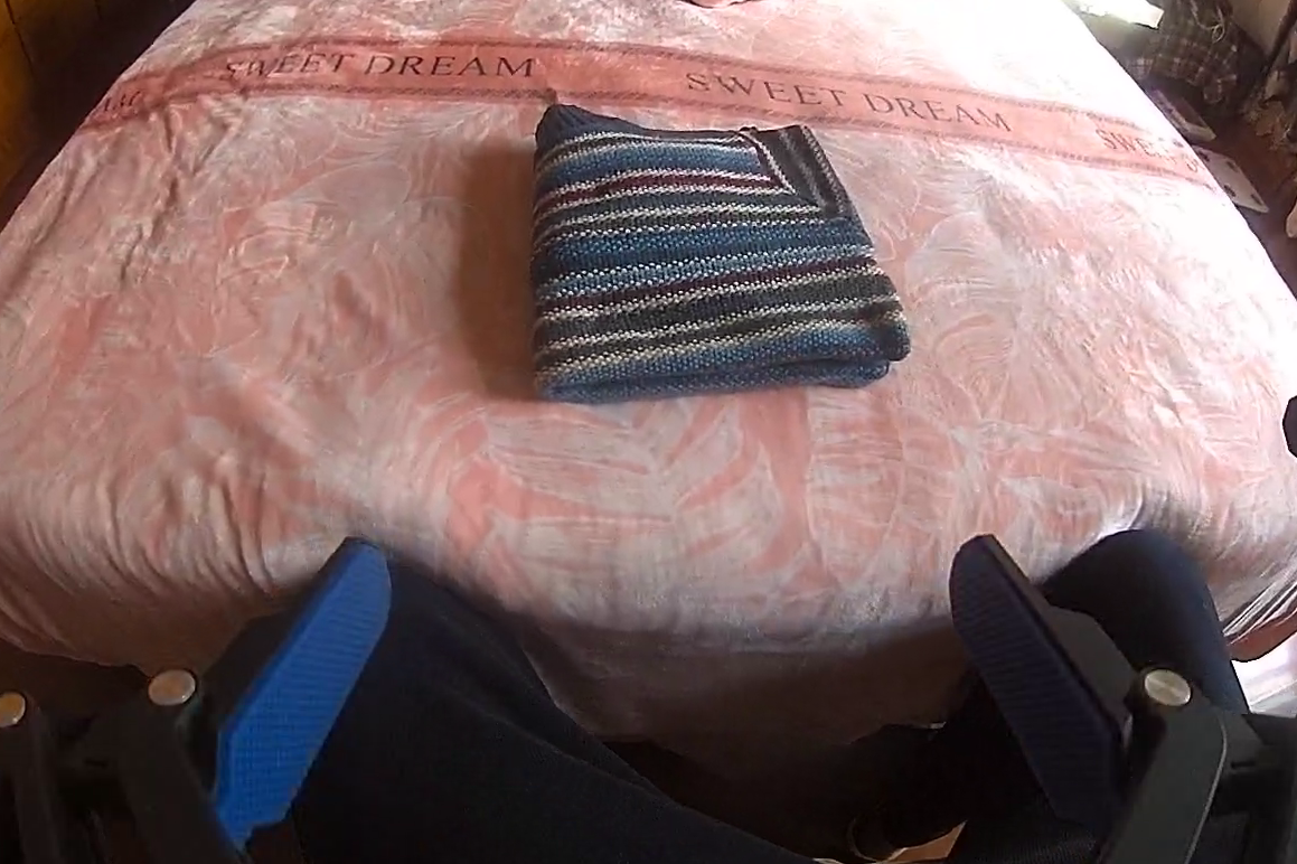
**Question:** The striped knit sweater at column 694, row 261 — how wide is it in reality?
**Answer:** ~0.257 m

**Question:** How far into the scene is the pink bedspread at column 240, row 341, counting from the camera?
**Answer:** ~0.477 m

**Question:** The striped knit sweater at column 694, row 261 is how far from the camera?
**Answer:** ~0.495 m

